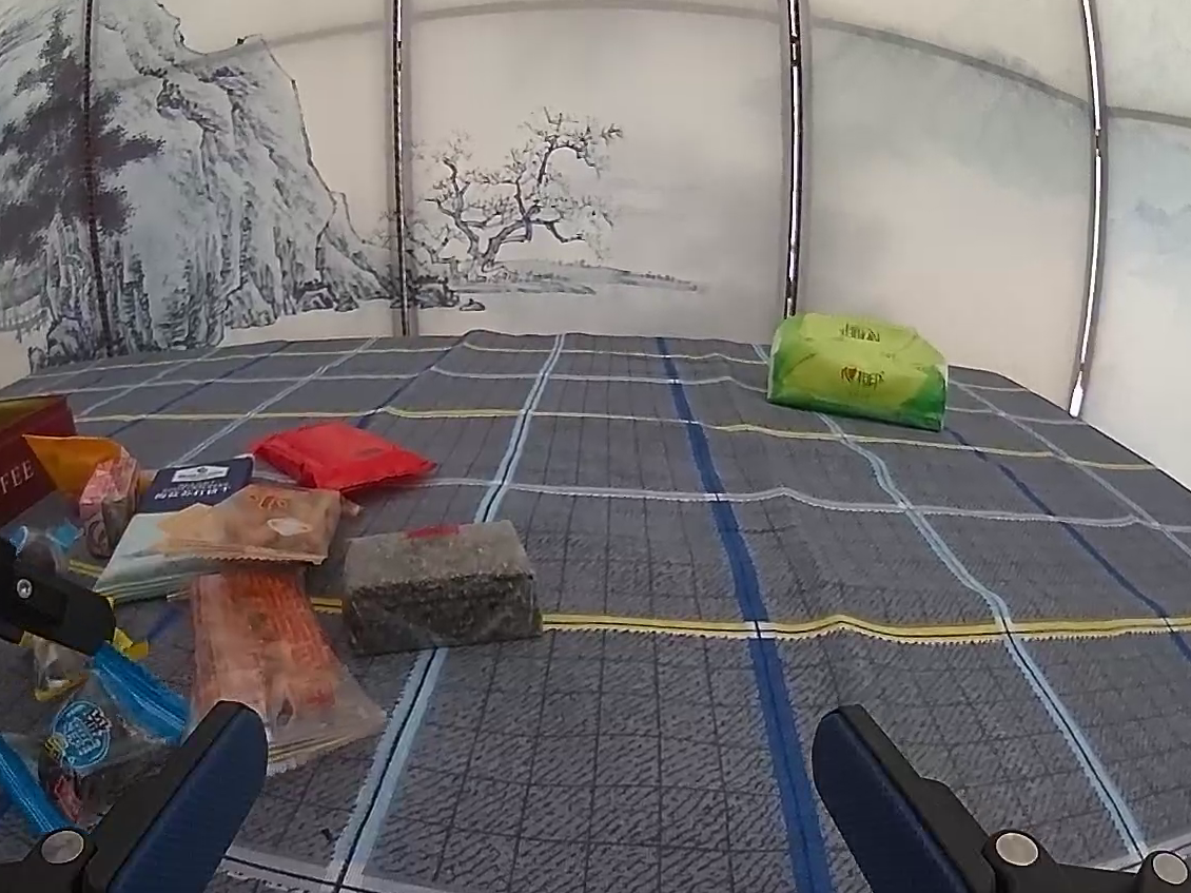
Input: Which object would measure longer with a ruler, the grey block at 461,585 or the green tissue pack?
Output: The green tissue pack
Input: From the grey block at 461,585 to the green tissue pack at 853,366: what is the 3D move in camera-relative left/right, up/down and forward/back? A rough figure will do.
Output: 245 mm right, 126 mm up and 215 mm forward
